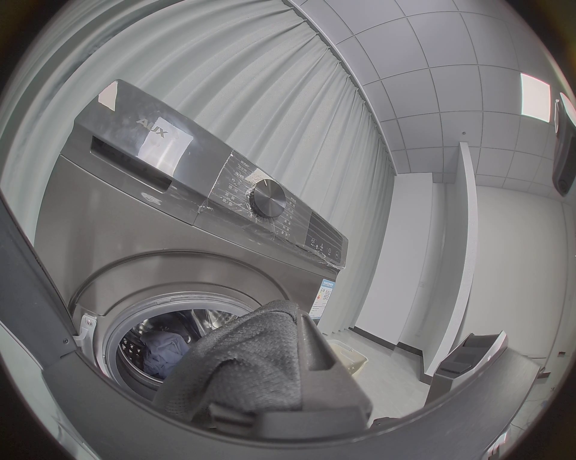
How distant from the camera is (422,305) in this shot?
165.8 cm

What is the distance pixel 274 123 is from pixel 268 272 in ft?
3.040

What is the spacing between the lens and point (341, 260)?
0.392m

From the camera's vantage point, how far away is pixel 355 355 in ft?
2.291

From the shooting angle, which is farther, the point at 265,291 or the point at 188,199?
the point at 265,291

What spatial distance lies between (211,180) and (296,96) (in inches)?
46.14

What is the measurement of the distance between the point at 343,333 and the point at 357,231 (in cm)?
148.3

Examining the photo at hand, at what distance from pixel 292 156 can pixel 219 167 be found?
86.6 centimetres

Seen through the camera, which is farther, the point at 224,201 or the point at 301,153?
the point at 301,153

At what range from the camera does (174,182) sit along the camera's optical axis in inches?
6.00

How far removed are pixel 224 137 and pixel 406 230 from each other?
2689mm

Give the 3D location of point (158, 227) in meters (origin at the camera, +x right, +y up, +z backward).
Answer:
(-0.154, 0.001, -0.152)

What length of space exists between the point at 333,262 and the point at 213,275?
0.268 metres

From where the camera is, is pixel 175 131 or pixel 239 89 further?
pixel 239 89

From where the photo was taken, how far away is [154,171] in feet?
0.448

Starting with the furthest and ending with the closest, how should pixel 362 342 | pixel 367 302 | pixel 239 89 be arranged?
1. pixel 367 302
2. pixel 362 342
3. pixel 239 89

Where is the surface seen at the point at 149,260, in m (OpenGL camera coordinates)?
(-0.174, -0.040, -0.154)

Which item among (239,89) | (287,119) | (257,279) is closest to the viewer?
(257,279)

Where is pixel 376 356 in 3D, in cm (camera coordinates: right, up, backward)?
(103.8, -149.2, -133.3)

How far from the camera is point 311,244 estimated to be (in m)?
0.310

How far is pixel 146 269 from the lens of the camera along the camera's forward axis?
0.499 feet

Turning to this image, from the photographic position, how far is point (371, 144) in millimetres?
1727

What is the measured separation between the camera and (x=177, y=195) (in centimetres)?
16.0
